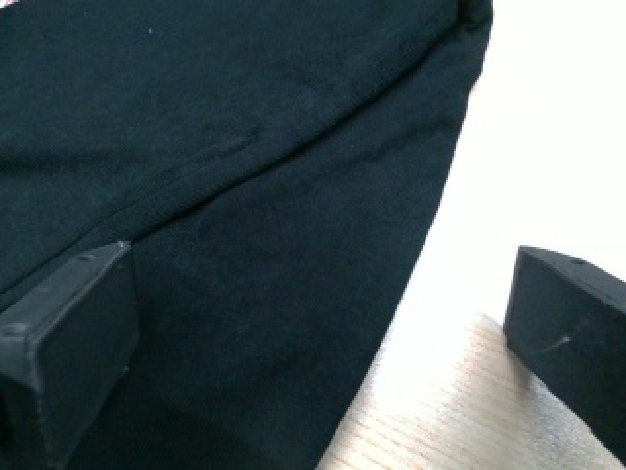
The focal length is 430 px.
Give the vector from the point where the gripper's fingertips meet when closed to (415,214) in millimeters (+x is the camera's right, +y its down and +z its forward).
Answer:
(26, -12, 3)

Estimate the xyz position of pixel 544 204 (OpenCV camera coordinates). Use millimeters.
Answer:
(63, -8, 121)

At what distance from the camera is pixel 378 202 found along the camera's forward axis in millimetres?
116

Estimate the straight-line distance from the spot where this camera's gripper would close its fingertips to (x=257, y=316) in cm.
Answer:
2.3

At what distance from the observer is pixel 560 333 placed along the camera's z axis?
0.08 metres

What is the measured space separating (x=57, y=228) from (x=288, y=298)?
63 millimetres

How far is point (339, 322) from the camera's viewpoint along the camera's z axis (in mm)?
101

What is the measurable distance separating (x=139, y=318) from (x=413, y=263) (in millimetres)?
67

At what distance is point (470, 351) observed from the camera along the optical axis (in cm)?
10.2

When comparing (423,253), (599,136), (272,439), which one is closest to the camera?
(272,439)

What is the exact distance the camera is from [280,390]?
0.09 m

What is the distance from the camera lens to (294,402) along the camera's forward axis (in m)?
0.09

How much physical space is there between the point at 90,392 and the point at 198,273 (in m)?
0.04

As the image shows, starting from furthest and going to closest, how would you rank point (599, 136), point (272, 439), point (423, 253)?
point (599, 136), point (423, 253), point (272, 439)

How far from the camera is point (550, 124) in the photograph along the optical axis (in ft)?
0.44

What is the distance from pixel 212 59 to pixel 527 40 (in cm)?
10.9

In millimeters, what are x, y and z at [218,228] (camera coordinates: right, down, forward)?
(-25, -2, 110)

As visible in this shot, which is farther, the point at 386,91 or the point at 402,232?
the point at 386,91

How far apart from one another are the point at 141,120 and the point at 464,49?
0.11 meters

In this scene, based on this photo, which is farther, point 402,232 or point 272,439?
point 402,232

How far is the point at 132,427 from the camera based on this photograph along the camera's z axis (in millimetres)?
82

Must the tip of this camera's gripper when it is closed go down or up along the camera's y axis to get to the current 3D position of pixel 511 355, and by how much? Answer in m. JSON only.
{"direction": "down", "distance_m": 0.021}

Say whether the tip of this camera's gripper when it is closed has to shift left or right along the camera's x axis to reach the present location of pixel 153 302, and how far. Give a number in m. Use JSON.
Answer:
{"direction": "left", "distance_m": 0.038}

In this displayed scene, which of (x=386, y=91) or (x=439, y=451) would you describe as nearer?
(x=439, y=451)

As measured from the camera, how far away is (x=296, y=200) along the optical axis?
0.375ft

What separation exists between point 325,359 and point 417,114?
7.8cm

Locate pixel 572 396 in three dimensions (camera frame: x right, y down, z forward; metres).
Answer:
(0.043, 0.027, 0.074)
